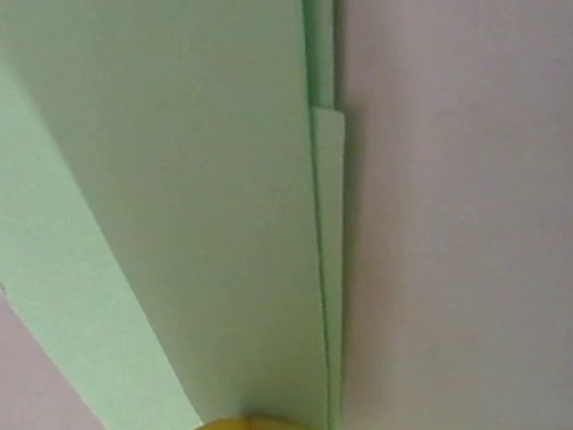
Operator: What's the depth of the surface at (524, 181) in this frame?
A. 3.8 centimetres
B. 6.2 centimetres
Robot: B
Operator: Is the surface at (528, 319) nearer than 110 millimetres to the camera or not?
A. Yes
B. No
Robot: A
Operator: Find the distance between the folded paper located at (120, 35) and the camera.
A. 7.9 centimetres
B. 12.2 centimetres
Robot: A
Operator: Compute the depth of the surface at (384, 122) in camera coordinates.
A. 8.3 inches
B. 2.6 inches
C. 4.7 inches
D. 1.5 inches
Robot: B
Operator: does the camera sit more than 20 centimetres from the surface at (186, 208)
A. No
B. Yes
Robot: A
